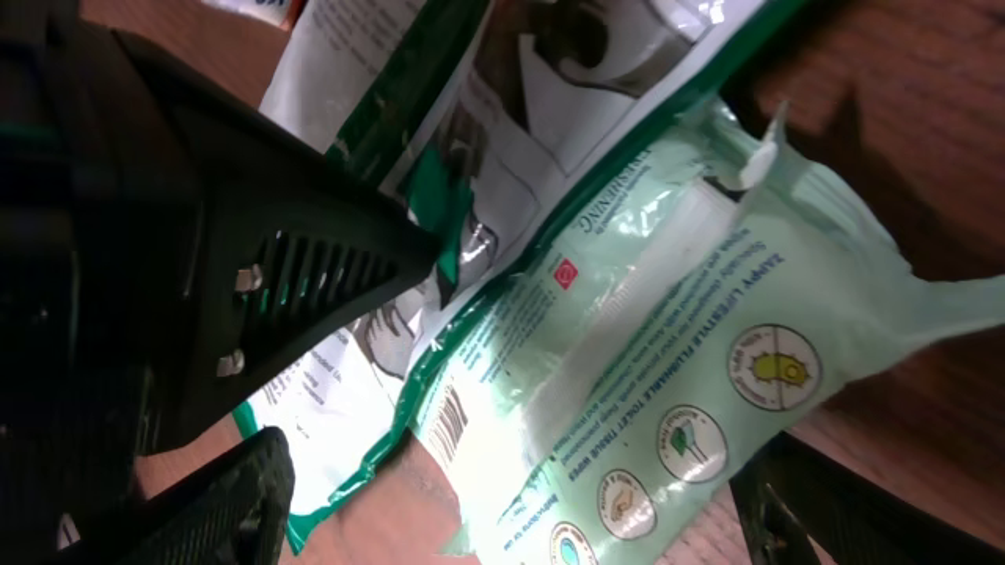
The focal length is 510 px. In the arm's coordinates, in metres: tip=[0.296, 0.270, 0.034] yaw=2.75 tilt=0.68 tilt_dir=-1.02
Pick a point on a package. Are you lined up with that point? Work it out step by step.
Package: pixel (801, 308)
Spot straight below the gripper: (548, 435)
Error right in the image: about 0.048 m
Error up in the image: about 0.032 m
Image right, in the arm's axes = (cos(yaw), sin(yaw)) = (cos(2.75), sin(2.75)) = (-0.924, 0.382)
Image up, in the arm's axes = (-sin(yaw), cos(yaw)) = (-0.382, -0.924)
Move = error right * image right + error up * image up = 0.048 * (-0.924, 0.382) + 0.032 * (-0.382, -0.924) = (-0.057, -0.011) m
Goal = tip + move = (0.296, 0.270) + (-0.057, -0.011) = (0.239, 0.259) m
Distance to move = sqrt((-0.057)^2 + (-0.011)^2) = 0.058 m
Lined up (within 0.02 m)? 0.058 >= 0.02, so no
